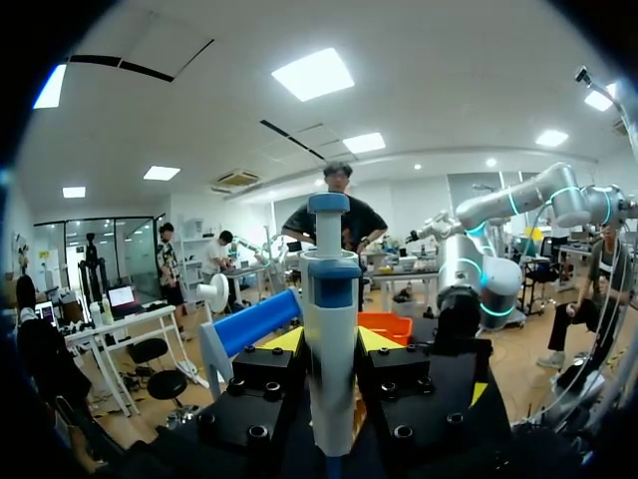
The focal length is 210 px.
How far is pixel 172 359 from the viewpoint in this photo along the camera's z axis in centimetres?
150.9

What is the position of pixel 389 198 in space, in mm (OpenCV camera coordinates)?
(1535, -1318, 5140)

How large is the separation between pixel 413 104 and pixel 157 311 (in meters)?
3.329

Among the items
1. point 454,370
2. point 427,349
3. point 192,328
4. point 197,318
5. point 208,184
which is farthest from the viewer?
point 208,184

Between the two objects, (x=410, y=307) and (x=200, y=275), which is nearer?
(x=410, y=307)

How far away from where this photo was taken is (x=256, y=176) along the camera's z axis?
406.8cm

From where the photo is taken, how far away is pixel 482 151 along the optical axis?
294.5cm

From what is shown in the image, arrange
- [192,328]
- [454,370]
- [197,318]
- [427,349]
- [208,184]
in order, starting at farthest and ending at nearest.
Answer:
[208,184] → [197,318] → [192,328] → [454,370] → [427,349]

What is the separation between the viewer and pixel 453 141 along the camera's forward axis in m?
2.915

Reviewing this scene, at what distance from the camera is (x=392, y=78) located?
1500 mm

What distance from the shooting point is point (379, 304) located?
10.568ft

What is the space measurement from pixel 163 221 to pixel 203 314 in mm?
2579

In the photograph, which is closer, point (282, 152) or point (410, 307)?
point (410, 307)

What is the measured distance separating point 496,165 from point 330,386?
222.38 inches

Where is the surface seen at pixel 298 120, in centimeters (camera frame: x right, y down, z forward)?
(-37.6, -160.1, 224.8)

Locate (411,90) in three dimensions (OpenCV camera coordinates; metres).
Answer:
(0.884, -1.717, 1.672)

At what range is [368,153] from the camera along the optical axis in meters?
3.590

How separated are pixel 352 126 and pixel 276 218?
429.4cm

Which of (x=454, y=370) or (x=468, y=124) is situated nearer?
(x=454, y=370)

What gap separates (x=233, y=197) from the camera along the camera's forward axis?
4936 millimetres

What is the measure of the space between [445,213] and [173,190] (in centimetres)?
518.1

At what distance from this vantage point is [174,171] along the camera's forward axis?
2728 millimetres

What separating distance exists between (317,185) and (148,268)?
506.1 cm
